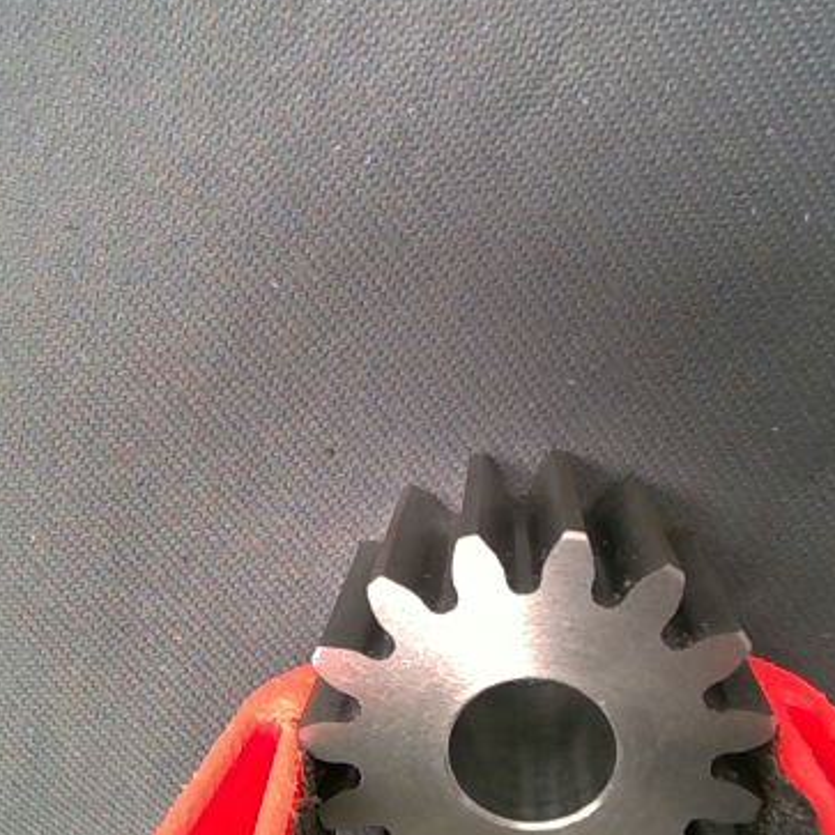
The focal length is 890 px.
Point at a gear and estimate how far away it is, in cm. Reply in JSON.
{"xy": [534, 741], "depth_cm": 8.9}
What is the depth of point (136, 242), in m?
0.09
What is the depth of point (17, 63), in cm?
8.7
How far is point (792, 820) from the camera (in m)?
0.07
